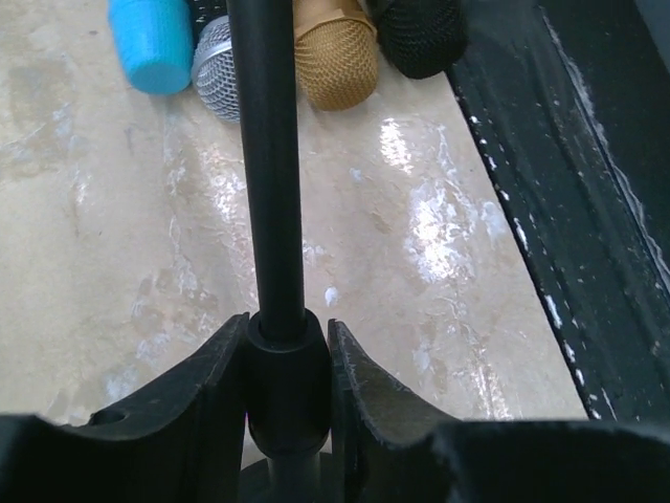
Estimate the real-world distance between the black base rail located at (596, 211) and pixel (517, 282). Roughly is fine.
The actual distance between the black base rail located at (596, 211) and pixel (517, 282) is close to 6 centimeters.

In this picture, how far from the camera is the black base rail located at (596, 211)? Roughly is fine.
The black base rail located at (596, 211) lies at roughly 25 centimeters from the camera.

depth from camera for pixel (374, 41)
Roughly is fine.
From where the picture was taken, pixel (374, 41) is about 24 centimeters away.

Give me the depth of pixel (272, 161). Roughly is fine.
The distance from the camera to pixel (272, 161) is 10 centimeters.

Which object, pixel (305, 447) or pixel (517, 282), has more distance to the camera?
Checking pixel (305, 447) against pixel (517, 282), the farther from the camera turns out to be pixel (517, 282).

